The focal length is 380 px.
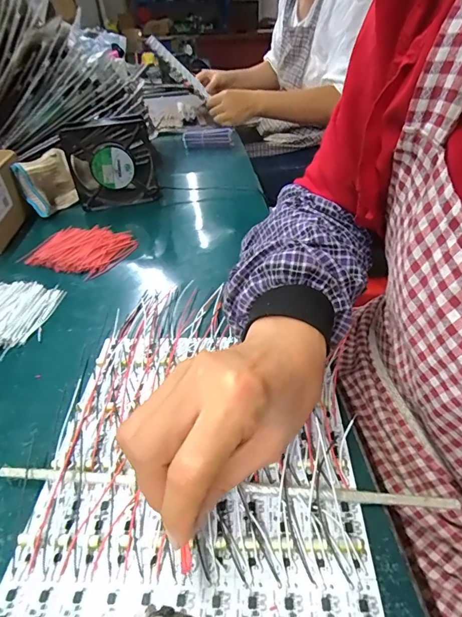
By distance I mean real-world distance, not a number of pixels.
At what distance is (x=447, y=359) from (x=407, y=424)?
14.1cm

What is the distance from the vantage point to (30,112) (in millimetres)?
602

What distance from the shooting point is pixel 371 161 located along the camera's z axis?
0.243 meters

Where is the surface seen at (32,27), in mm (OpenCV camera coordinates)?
(-309, -438, 592)

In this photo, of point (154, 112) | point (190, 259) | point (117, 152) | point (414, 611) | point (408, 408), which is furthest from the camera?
point (154, 112)

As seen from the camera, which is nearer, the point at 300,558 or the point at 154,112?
the point at 300,558

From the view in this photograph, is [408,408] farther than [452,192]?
Yes

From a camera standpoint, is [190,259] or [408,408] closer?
[408,408]

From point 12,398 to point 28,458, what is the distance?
66 millimetres

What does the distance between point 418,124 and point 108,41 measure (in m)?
1.470

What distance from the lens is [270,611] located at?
0.609 feet

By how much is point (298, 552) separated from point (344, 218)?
10.02 inches

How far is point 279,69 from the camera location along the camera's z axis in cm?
110.7

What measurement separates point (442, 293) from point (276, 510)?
0.502ft

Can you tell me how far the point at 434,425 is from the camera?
9.40 inches

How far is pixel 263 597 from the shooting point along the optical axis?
0.190 metres

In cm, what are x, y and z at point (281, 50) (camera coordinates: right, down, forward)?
(14.6, -74.8, 110.4)

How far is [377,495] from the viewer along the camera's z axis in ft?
0.729

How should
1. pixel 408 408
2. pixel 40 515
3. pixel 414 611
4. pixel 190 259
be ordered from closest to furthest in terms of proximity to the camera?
1. pixel 414 611
2. pixel 40 515
3. pixel 408 408
4. pixel 190 259

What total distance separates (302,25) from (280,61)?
0.126 metres

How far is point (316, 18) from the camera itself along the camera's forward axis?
94.3 cm

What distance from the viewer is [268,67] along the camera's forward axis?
1.208 meters

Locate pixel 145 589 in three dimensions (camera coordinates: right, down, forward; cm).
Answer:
(-4.4, 14.5, 19.6)
